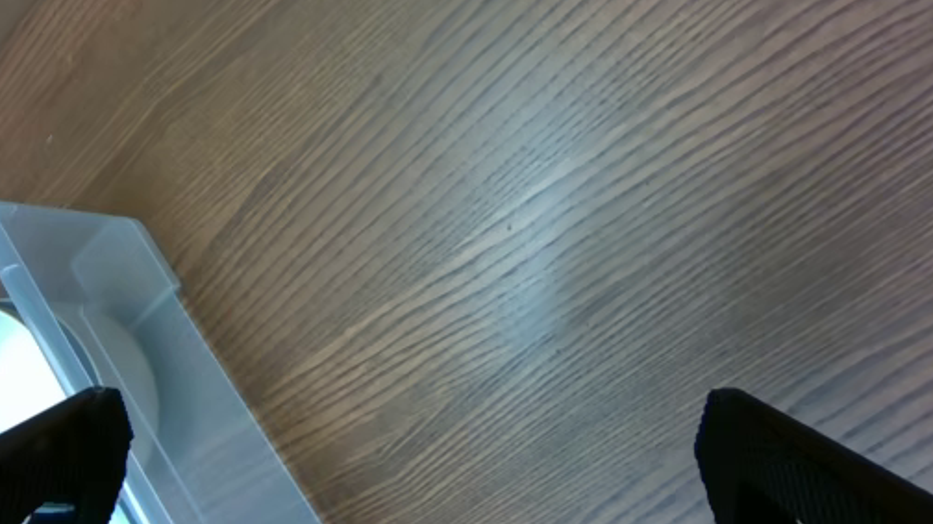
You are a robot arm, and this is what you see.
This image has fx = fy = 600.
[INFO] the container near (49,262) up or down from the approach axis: down
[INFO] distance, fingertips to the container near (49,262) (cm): 33
